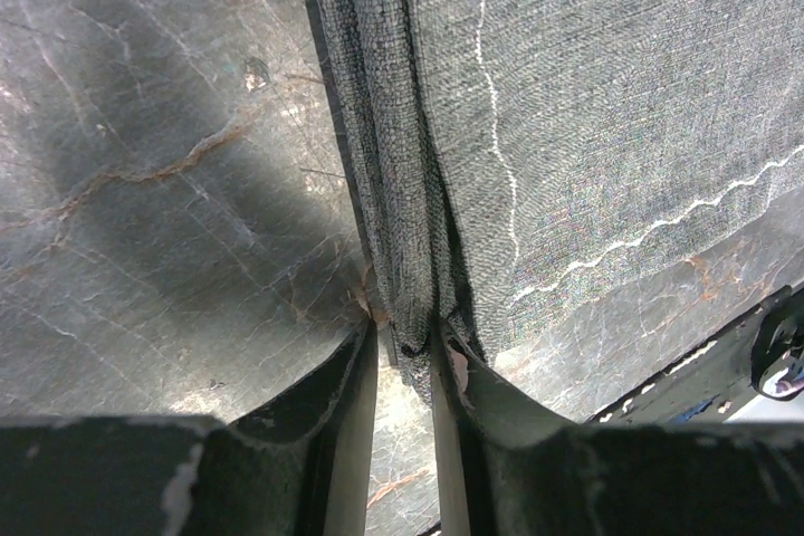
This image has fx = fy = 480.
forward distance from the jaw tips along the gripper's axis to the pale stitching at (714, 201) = 7 cm
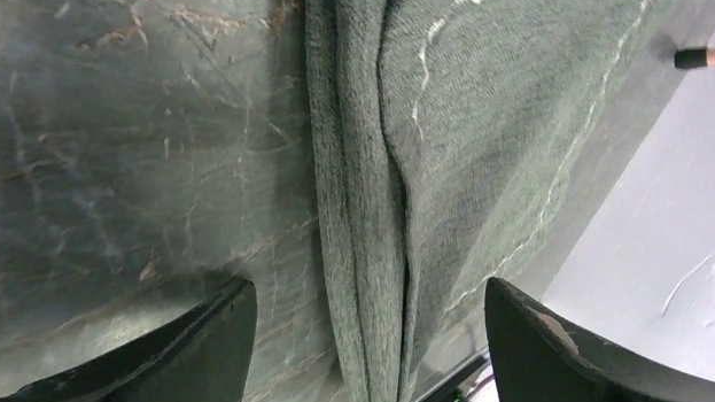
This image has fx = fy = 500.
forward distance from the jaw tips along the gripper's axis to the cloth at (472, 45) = 7 cm
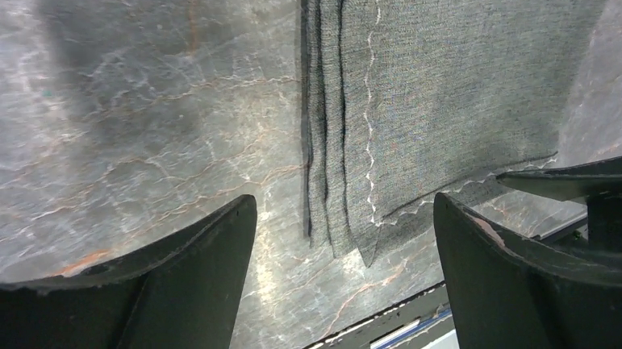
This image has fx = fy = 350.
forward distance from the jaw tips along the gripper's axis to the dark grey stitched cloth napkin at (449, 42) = 11 cm
